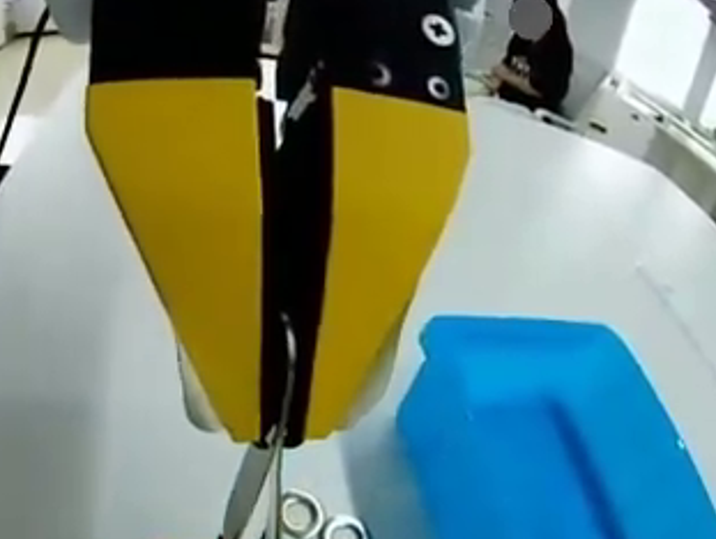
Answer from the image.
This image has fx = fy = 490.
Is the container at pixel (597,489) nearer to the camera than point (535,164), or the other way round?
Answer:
container at pixel (597,489)
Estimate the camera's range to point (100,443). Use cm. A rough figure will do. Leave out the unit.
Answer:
16
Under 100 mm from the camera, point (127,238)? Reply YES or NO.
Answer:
NO
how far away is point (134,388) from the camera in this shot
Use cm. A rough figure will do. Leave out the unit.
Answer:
18
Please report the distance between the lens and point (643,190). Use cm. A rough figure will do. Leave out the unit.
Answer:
75
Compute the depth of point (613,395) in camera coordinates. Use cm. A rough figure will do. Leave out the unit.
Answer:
22
